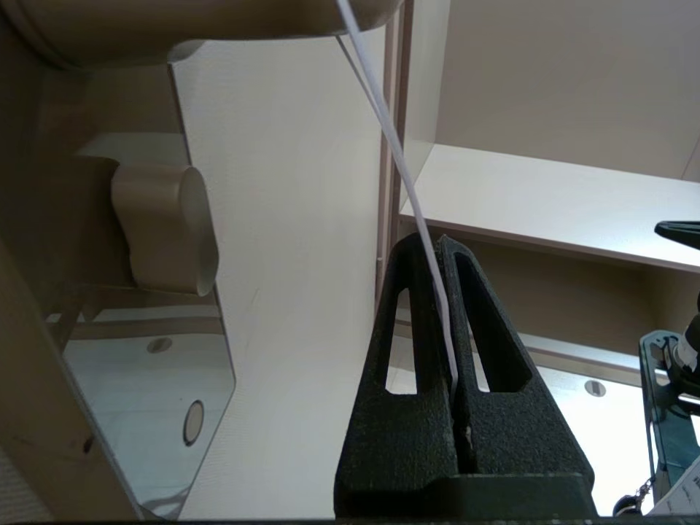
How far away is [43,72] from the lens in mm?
94

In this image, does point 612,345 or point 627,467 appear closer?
point 627,467

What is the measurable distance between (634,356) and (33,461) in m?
1.410

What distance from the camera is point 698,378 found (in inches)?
21.72

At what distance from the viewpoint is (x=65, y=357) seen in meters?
0.105

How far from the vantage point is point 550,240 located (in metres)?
1.090

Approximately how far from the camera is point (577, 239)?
1097mm

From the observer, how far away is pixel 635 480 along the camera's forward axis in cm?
99.5

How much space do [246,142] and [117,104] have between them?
0.697ft

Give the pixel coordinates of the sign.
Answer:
(399, 156)

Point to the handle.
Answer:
(214, 22)

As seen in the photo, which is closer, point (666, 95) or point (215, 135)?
point (215, 135)

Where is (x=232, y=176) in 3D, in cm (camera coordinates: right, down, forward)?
(-7.2, -5.3, 30.7)

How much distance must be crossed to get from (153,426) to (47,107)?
91 mm

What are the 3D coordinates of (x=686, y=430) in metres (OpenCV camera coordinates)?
(0.397, 0.198, 0.523)

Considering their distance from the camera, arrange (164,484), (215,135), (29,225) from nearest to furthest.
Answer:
1. (29,225)
2. (164,484)
3. (215,135)

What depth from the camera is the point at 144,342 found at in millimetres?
135

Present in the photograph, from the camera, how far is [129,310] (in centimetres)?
12.6

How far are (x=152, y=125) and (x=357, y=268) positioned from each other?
742 millimetres
